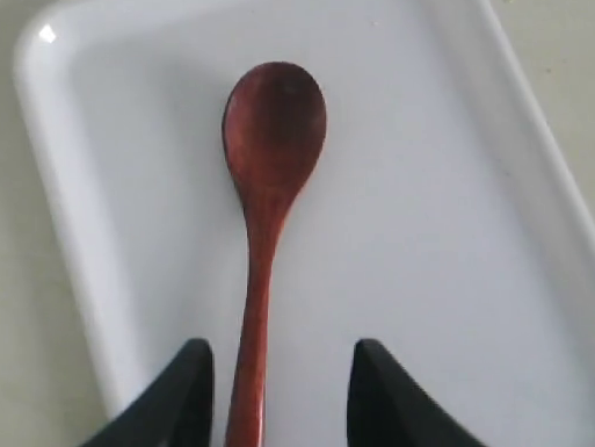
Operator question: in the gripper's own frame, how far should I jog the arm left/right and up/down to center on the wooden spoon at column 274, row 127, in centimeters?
0.4 cm to the left; 3.1 cm up.
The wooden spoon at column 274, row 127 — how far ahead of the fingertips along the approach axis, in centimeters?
12.1 cm.
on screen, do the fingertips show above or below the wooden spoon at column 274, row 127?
Below.
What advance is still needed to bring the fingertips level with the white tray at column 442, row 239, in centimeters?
11.3 cm.
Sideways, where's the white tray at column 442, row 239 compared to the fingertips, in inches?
2.5 in to the right.
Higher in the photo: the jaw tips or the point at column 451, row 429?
The jaw tips.
